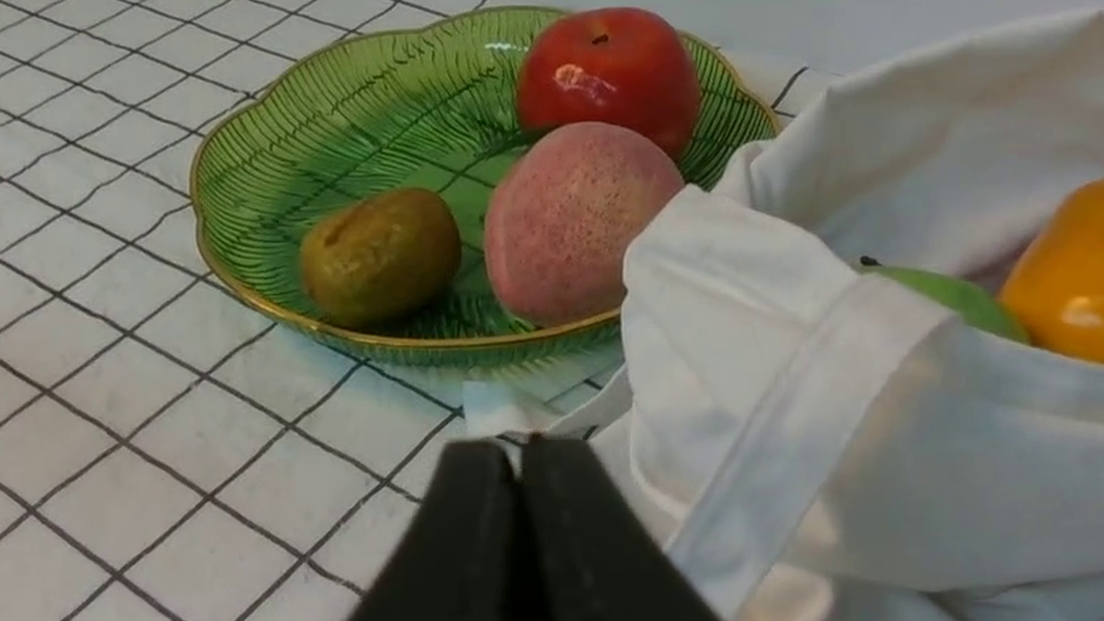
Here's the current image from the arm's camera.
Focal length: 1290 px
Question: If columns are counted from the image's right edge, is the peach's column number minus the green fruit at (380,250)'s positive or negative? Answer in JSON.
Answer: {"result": "negative"}

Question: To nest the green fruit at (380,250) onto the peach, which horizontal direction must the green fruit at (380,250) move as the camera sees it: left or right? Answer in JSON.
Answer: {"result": "right"}

